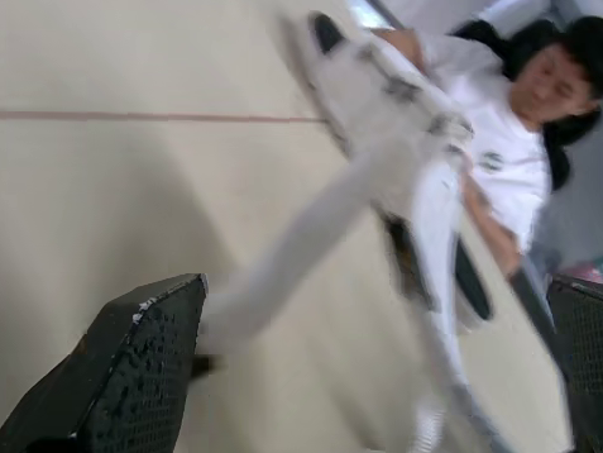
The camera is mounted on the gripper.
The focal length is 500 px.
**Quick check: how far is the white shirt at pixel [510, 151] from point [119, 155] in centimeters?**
111.4

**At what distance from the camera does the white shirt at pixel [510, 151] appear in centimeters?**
112.6

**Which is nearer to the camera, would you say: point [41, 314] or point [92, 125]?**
point [41, 314]

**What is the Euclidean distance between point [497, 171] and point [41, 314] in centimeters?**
113.0

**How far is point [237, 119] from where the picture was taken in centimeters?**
23.8

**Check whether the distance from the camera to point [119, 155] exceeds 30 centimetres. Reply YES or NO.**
NO

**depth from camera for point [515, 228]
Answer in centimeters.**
112.4

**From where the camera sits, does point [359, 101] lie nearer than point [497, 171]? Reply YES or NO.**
YES

